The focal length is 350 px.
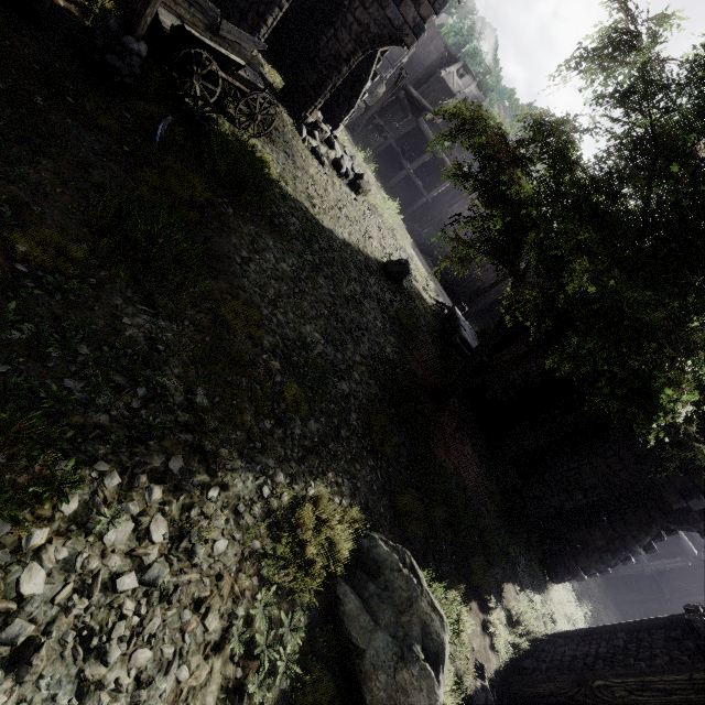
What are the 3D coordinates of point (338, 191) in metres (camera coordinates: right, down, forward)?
(-0.56, -6.55, 14.30)

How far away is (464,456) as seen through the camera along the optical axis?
1167 centimetres

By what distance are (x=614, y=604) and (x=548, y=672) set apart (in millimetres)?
18418

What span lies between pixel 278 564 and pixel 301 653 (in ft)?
3.26

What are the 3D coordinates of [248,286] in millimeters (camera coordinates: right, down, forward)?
(-2010, -1265, 6805)

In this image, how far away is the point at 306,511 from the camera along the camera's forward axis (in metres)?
5.03

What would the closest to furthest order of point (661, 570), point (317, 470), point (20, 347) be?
point (20, 347) → point (317, 470) → point (661, 570)

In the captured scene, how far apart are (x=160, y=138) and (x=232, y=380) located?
195 inches

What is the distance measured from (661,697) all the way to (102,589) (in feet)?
27.2

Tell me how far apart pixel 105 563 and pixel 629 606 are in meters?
27.3

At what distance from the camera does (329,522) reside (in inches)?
208

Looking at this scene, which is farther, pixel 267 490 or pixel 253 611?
pixel 267 490

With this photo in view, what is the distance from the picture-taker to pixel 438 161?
24656mm

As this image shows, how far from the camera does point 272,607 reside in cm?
409

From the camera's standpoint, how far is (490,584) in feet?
27.5

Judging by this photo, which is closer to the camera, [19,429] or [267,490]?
[19,429]

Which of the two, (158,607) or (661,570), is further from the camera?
(661,570)

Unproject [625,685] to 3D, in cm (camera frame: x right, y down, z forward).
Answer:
(457, 559, 591)

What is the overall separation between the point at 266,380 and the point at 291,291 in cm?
275

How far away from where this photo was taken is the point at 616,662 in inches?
265

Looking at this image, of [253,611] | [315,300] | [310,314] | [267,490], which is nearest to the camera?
[253,611]

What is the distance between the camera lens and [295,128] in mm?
13328

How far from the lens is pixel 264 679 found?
376 cm
